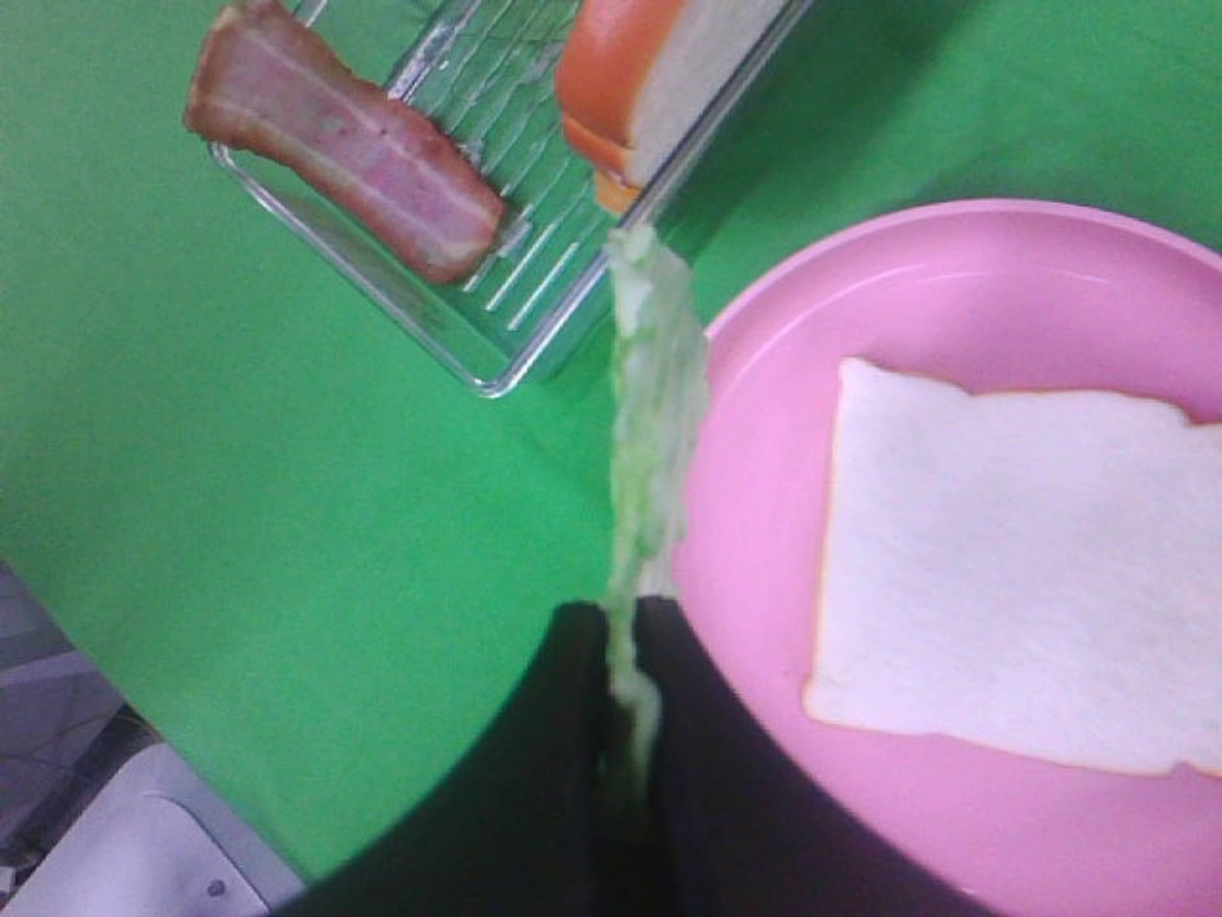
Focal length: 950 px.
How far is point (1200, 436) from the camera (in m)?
0.25
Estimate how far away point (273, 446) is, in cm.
34.5
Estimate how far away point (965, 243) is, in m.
0.27
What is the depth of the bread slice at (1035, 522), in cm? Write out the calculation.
Actual size ≈ 9.5 cm
Edges: (1011, 750), (1050, 394)
Size in pixels = √((1050 − 1011)² + (750 − 394)²) = 358 px
Depth = focal length × actual size ÷ size in pixels = 950 × 9.5 ÷ 358 = 25.2 cm
